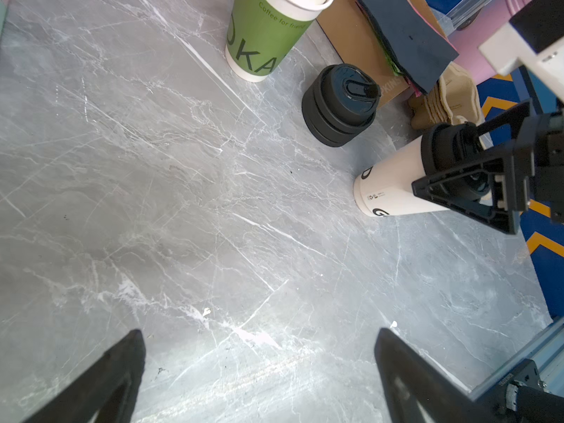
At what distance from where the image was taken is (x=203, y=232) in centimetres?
22.7

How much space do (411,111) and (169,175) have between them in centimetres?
44.3

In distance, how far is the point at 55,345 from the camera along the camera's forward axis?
15.9 centimetres

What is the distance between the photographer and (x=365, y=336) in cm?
30.2

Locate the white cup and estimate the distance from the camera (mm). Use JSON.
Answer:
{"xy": [388, 189], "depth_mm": 297}

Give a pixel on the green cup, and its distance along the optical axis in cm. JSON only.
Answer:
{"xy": [263, 44], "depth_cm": 23.6}

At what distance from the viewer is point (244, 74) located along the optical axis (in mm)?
277

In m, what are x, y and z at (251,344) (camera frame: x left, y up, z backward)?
(0.031, -0.120, -0.230)

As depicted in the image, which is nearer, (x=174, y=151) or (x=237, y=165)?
(x=174, y=151)

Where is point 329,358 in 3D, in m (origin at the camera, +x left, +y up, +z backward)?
(-0.051, -0.152, -0.271)

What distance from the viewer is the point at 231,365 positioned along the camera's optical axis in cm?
21.8

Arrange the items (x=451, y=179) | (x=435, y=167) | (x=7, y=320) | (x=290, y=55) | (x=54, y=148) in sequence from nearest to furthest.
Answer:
1. (x=7, y=320)
2. (x=54, y=148)
3. (x=451, y=179)
4. (x=435, y=167)
5. (x=290, y=55)

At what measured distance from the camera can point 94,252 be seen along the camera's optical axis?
180mm

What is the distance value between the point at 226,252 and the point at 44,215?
148 mm

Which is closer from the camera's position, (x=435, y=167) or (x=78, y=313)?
(x=78, y=313)

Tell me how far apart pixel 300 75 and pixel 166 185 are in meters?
0.238

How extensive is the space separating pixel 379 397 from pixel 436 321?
0.481ft

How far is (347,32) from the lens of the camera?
1.168ft

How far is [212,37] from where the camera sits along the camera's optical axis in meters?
0.275
